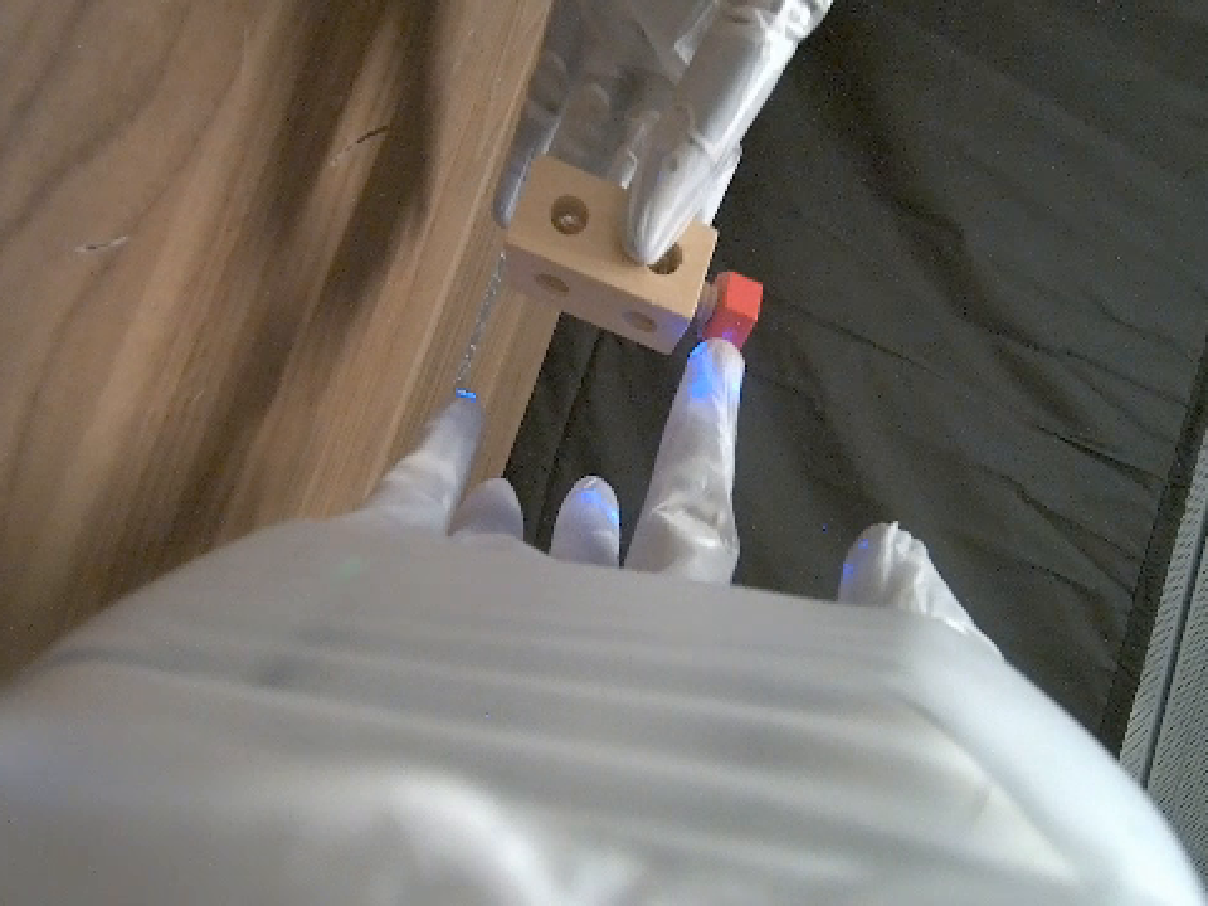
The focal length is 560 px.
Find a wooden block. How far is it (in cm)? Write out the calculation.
Position in the image: (547, 242)
Edge pixels: (514, 215), (699, 295)
Apparent span = √((699 − 514)² + (295 − 215)²) = 202 px
Real span ≈ 6.2 cm
Distance = focal length × real span ÷ apparent span = 560 × 6.2 ÷ 202 = 17.2 cm
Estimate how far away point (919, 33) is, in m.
0.73
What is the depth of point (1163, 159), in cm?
74.5
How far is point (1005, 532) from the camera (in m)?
0.69
